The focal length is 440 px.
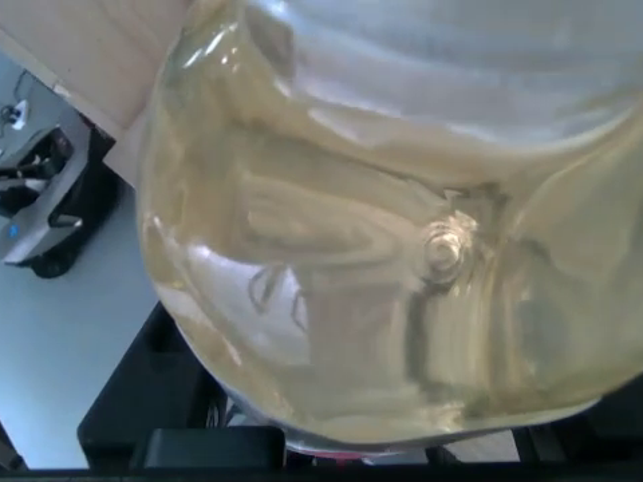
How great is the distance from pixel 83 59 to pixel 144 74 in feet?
0.30

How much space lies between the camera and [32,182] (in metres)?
1.59

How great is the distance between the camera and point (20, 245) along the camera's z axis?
1520 millimetres

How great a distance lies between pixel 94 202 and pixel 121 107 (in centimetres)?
107.5

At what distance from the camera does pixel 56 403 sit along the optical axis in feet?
4.46

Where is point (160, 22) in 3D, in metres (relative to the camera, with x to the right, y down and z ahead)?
(-0.253, -0.344, 0.677)

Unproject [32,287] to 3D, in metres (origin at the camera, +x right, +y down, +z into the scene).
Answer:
(-1.109, 0.178, 1.648)

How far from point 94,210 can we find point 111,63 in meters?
1.14

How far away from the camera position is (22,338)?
1544 millimetres

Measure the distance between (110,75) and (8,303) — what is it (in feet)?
4.63

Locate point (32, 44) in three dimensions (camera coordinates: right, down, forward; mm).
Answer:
(-397, -270, 588)

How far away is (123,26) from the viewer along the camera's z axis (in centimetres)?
64.7

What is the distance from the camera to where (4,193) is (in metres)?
1.58

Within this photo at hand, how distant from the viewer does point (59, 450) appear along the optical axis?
1.28 m

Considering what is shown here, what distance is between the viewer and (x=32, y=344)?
1509mm

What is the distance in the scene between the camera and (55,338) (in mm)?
1488

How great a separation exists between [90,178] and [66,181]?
0.08 m
